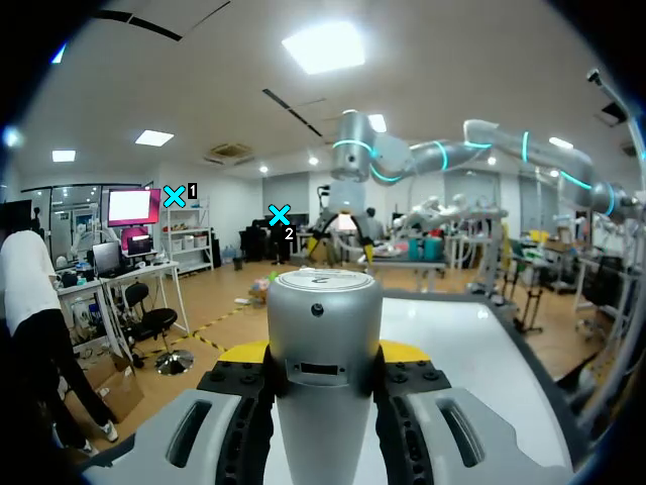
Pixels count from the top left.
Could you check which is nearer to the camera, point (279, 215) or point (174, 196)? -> point (174, 196)
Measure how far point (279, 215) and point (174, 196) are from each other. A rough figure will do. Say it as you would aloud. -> two hundred eighty-six centimetres
